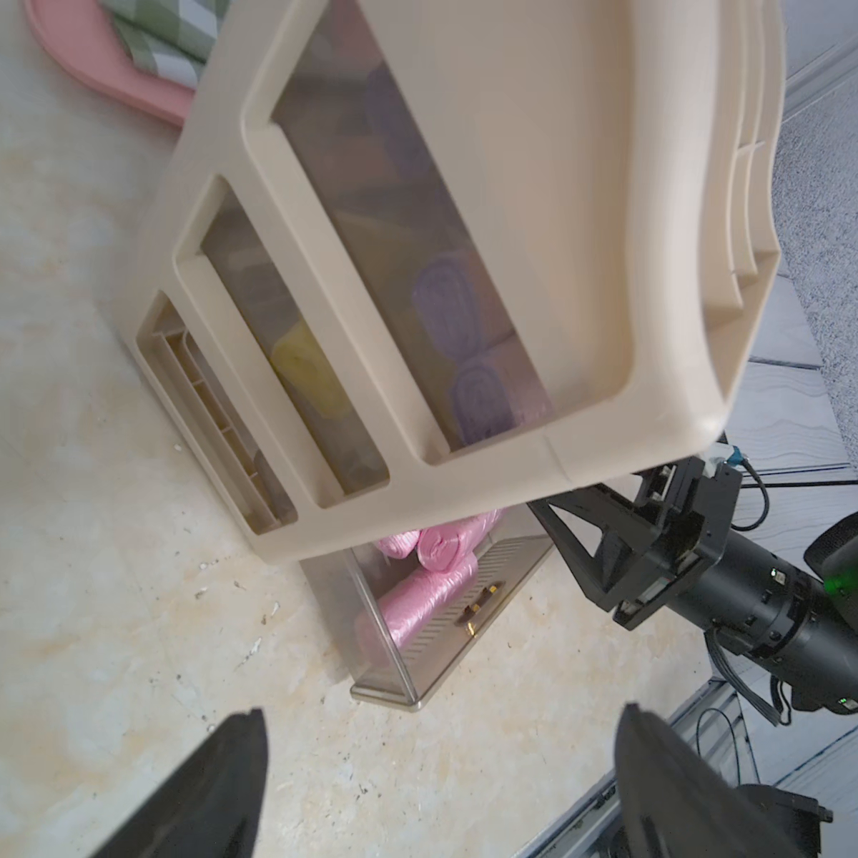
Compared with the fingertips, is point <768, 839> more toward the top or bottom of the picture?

bottom

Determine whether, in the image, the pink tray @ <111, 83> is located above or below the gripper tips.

above

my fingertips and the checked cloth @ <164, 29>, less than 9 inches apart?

no

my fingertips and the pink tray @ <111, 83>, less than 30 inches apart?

yes

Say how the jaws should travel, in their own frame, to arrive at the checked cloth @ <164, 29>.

left: 6.5 inches, up: 6.9 inches and forward: 12.7 inches

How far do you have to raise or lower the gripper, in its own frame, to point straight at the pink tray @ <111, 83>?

up: 5.6 inches

